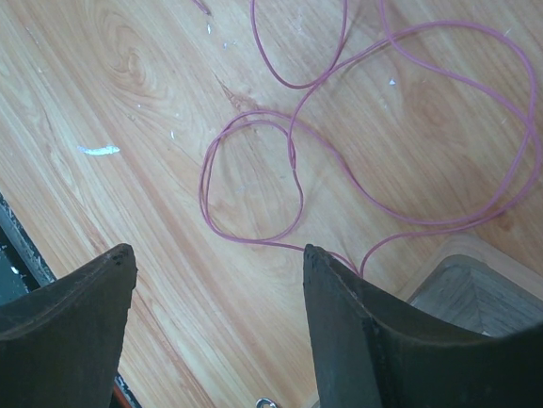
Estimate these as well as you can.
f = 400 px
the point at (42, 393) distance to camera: 7.4 cm
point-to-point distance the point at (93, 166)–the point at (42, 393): 18.1 cm
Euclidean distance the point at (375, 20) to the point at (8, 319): 14.9 cm
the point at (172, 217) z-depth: 21.9 cm
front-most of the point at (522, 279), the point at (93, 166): the point at (522, 279)
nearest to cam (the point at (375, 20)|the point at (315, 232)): the point at (375, 20)
